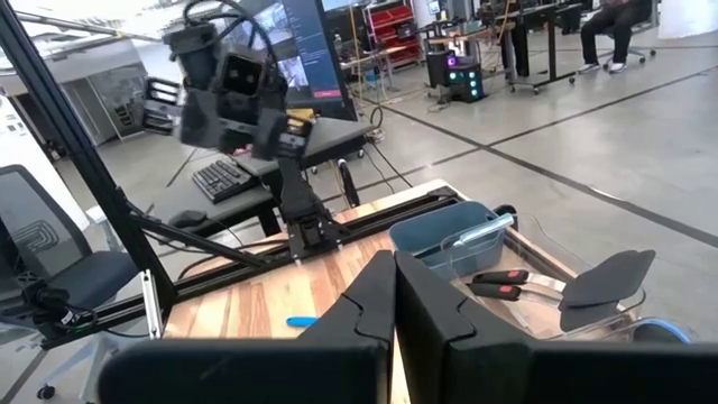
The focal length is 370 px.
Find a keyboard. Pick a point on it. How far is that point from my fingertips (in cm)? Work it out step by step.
Where the fingertips would meet: at (394, 265), depth ≈ 10.9 cm
Keyboard: at (222, 180), depth ≈ 129.8 cm
Forward = object depth − fingertip depth = 129.8 − 10.9 = 118.9 cm
Right of the fingertips ≈ -49.8 cm
Down from the fingertips ≈ -10.1 cm
Total distance = √(forward² + right² + down²) = √(118.9² + (-49.8)² + (-10.1)²) = 129.3 cm
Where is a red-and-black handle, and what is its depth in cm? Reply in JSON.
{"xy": [514, 276], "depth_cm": 56.2}
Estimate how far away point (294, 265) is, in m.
0.87
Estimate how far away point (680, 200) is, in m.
2.08
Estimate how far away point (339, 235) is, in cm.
90.0
